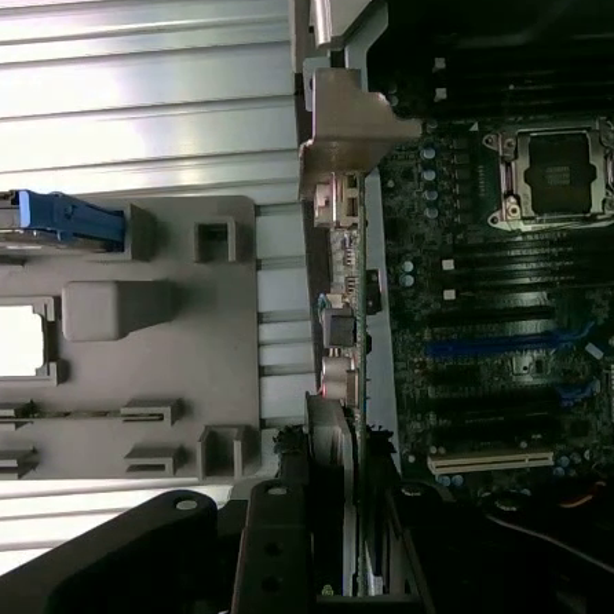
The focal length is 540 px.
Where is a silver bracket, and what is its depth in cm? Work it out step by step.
Pixel: (348, 145)
Endpoints: (313, 133), (419, 136)
Size in the image = sqrt((419 - 313)^2 + (136 - 133)^2) = 106 px
Physical size ≈ 2.4 cm
Depth = focal length * physical size / size in the image = 540 * 2.4 / 106 = 12.2 cm
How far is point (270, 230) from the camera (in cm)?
40.2
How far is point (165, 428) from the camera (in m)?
0.40
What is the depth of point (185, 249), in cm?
39.8
